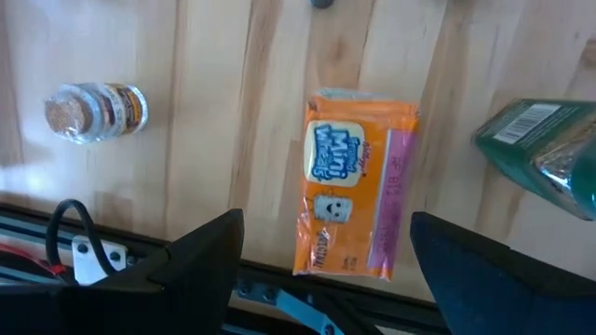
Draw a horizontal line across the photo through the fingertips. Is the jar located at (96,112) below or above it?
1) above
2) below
1)
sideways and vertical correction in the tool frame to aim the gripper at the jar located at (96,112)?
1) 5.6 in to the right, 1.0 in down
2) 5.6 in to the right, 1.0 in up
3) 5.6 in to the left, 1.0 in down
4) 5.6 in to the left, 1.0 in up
4)
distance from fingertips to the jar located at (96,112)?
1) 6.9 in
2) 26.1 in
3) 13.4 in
1)
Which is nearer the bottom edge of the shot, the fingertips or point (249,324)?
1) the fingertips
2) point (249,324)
2)
